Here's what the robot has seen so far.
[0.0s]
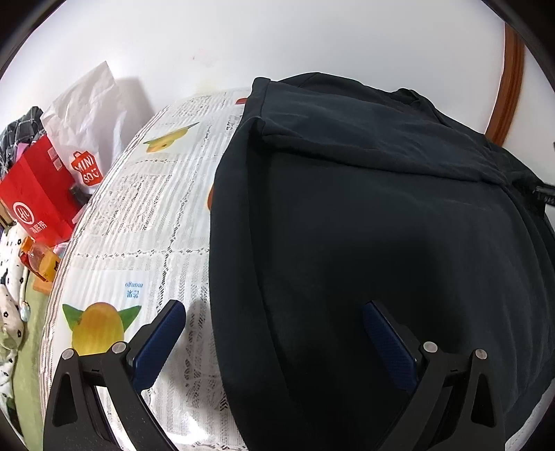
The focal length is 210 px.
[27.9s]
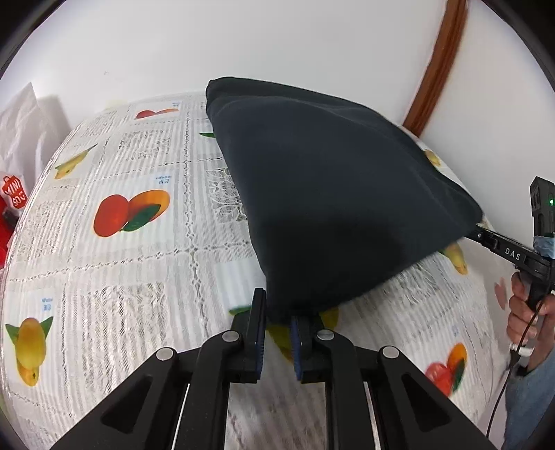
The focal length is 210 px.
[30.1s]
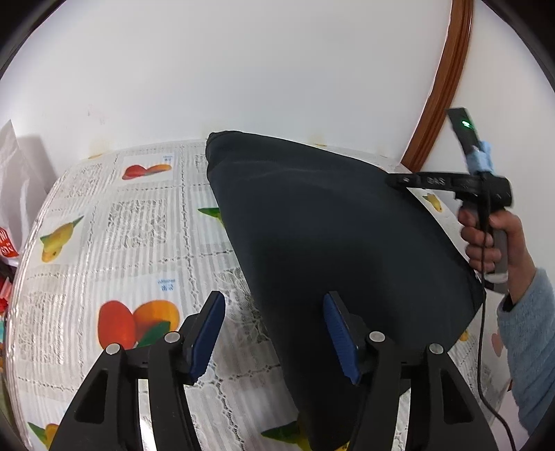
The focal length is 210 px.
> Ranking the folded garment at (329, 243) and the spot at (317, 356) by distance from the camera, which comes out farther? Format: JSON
{"value": "folded garment at (329, 243)"}
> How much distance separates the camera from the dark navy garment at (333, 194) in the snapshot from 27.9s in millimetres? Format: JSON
{"value_mm": 135}
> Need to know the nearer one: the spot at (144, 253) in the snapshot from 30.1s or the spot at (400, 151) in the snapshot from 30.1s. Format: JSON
{"value": "spot at (144, 253) in the snapshot from 30.1s"}
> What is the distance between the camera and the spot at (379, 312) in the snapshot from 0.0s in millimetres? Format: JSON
{"value_mm": 91}
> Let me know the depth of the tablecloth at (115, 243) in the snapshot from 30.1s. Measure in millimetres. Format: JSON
{"value_mm": 187}
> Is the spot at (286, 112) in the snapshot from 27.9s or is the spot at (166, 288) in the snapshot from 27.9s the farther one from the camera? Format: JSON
{"value": "spot at (286, 112) in the snapshot from 27.9s"}
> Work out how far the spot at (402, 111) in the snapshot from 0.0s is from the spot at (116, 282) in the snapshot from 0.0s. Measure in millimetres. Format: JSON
{"value_mm": 475}
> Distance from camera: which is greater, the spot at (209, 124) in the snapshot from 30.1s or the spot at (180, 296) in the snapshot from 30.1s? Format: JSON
{"value": "spot at (209, 124) in the snapshot from 30.1s"}
